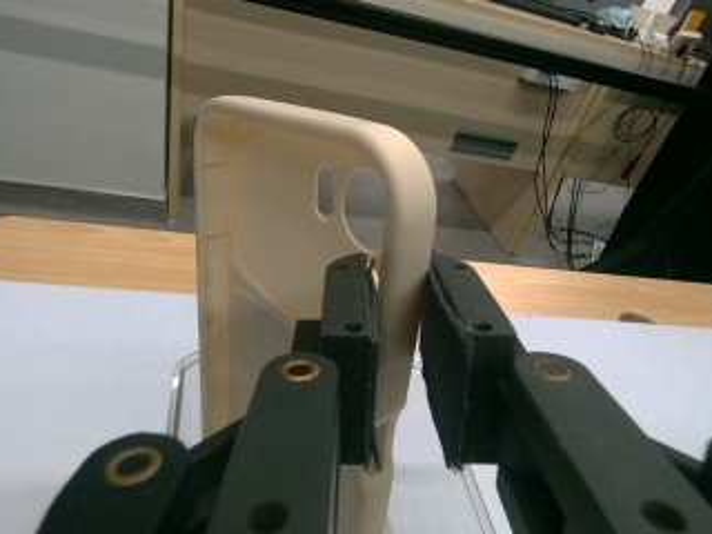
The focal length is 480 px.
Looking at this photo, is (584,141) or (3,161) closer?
(3,161)

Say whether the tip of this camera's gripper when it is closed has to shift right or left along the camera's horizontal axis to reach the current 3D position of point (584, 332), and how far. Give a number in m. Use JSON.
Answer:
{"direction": "right", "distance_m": 0.171}

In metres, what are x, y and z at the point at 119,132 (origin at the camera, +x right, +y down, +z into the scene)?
(-0.610, -0.347, 1.225)

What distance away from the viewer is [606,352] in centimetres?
36.7

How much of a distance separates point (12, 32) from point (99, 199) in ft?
1.457

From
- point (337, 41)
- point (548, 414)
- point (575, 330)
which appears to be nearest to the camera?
point (548, 414)

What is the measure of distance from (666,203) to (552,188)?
0.358 meters

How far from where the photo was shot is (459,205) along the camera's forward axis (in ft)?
6.564

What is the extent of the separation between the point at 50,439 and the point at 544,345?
0.309 meters

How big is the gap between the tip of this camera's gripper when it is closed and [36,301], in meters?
0.246

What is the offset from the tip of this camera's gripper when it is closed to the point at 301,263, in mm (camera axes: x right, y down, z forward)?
(-26, -8, 52)

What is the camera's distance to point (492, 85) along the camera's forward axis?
1359mm

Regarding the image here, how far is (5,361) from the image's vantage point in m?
0.236

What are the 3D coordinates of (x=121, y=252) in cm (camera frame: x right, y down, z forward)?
(-17.1, -1.1, 34.7)

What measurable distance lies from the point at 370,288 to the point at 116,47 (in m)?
1.262

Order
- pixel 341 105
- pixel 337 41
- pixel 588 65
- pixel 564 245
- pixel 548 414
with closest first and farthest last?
pixel 548 414
pixel 588 65
pixel 337 41
pixel 341 105
pixel 564 245

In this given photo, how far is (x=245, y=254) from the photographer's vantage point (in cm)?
17.2

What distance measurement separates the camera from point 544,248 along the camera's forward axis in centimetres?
178.9

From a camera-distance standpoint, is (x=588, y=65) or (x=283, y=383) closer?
(x=283, y=383)

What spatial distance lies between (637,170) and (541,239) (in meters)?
0.376

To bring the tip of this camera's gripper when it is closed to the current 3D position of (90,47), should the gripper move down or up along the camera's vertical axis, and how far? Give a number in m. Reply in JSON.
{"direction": "up", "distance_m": 0.514}

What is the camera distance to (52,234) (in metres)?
0.344

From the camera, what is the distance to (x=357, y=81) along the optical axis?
1294 mm

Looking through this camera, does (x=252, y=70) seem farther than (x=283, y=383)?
Yes

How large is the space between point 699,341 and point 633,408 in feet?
0.467

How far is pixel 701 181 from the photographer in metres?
1.259

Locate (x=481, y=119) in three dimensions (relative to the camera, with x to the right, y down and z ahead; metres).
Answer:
(0.369, -0.435, 1.425)
